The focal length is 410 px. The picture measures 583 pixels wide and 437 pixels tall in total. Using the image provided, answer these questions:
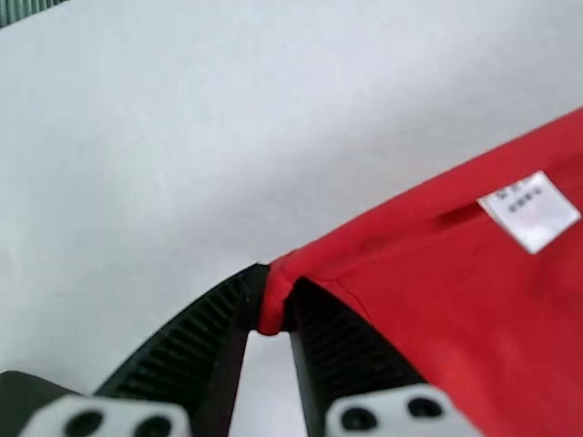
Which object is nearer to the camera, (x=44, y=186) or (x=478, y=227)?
(x=478, y=227)

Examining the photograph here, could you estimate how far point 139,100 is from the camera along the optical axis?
10.11 inches

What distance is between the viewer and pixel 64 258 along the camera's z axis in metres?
0.249

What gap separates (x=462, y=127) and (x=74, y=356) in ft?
0.815

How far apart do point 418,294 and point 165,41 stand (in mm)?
213

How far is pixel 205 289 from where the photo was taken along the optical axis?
0.228 metres

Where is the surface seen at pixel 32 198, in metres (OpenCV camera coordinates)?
(-0.164, -0.013, 0.261)

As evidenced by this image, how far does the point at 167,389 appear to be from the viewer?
0.082 meters

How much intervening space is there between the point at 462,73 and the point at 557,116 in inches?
1.99

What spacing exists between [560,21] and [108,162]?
26.3 cm

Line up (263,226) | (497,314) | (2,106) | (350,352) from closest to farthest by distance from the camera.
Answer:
(350,352), (497,314), (263,226), (2,106)

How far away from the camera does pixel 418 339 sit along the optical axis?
18.4cm

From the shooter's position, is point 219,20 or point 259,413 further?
point 219,20

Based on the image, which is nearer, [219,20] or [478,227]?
[478,227]

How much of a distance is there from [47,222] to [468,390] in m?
0.251

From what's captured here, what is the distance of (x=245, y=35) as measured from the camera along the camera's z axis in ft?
0.817

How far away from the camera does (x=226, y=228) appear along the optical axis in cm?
23.1

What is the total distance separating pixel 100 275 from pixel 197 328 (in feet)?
0.547

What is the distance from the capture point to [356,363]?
8.9cm

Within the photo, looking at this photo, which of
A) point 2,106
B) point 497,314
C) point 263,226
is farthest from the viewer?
point 2,106

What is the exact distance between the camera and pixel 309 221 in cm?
22.2

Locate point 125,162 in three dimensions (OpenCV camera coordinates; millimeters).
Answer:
(-101, -34, 251)

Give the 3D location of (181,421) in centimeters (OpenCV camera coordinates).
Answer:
(-1.9, 3.4, 7.0)
